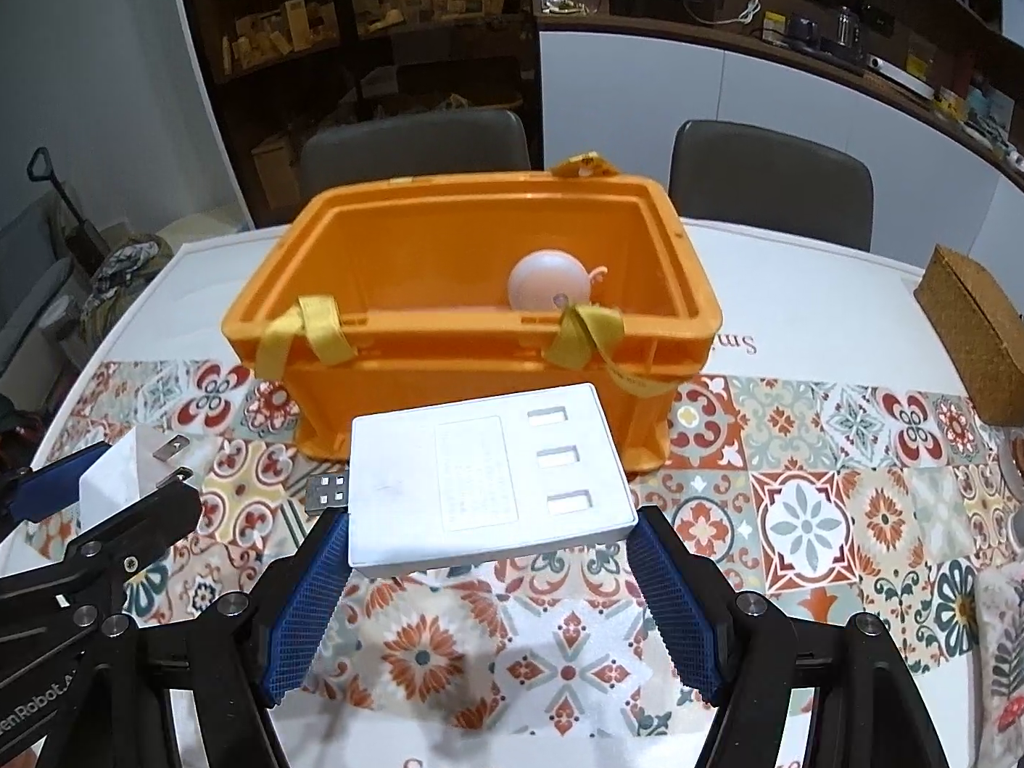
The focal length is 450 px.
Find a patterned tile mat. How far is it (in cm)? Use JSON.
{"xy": [803, 522], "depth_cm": 27.5}
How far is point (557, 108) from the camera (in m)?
0.783
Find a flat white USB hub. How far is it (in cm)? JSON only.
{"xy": [484, 479], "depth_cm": 11.5}
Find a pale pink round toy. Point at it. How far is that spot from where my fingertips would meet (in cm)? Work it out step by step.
Where the fingertips would meet: at (494, 522), depth ≈ 12.9 cm
Pale pink round toy: at (550, 283), depth ≈ 36.0 cm
Ahead = object depth − fingertip depth = 36.0 − 12.9 = 23.1 cm
Right of the fingertips ≈ 4.8 cm
Down from the fingertips ≈ -13.2 cm
Straight-line distance = √(ahead² + right² + down²) = √(23.1² + 4.8² + (-13.2)²) = 27.0 cm
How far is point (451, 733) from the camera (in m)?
0.215
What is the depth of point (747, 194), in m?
0.521
